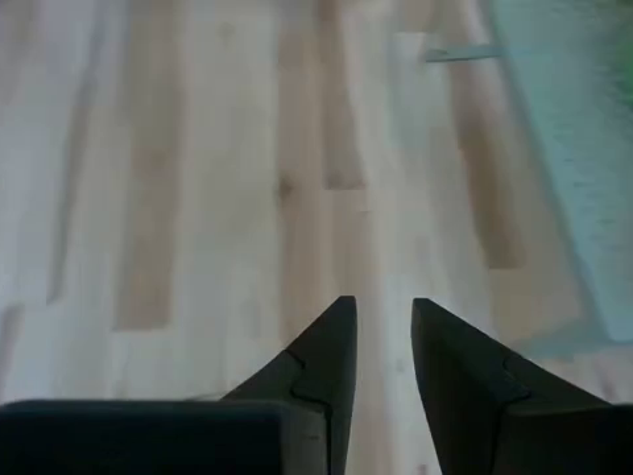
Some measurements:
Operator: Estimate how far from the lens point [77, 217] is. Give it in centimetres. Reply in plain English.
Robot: Looking through the camera, point [77, 217] is about 38 centimetres away.
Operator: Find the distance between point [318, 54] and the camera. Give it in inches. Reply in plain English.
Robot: Relative to the camera, point [318, 54] sits at a depth of 17 inches.
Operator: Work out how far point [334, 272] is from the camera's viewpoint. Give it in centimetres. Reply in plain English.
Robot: The camera sees point [334, 272] at a depth of 36 centimetres.
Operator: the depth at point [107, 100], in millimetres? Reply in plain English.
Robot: Relative to the camera, point [107, 100] sits at a depth of 428 millimetres.
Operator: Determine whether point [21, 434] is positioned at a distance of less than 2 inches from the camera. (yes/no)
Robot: Yes.
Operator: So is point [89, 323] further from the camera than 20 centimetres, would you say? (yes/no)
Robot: Yes.
